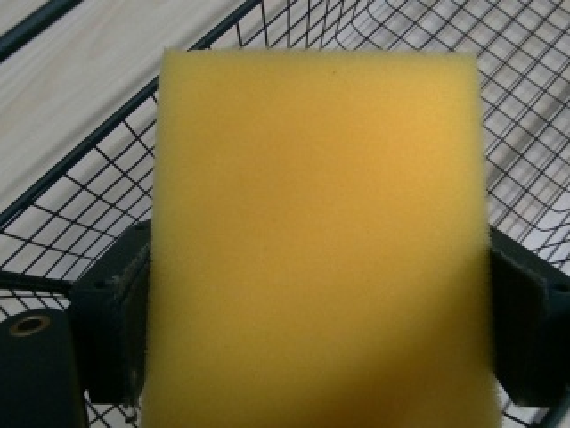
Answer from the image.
Let me know the depth of the sponge located at (x=316, y=241). Report lengths in cm.
Answer: 7.4 centimetres
What is the depth value of pixel (x=339, y=157) (cm)?
Answer: 7.6 centimetres
For this image, determine the depth of the basket located at (x=554, y=115). Report lengths in cm.
Answer: 20.7 centimetres
Tell me the distance from the viewpoint to pixel (x=97, y=391). Report lengths in cm.
Answer: 6.8 centimetres
Could you tell me how far apart the sponge located at (x=316, y=241) and the basket located at (x=554, y=115) really are (cm)?
Answer: 19.9 centimetres
Does pixel (x=554, y=395) appear deeper in the image than pixel (x=455, y=16)?
Answer: nope
Which is the closer of the two, pixel (x=148, y=63) or pixel (x=239, y=236)?
Answer: pixel (x=239, y=236)
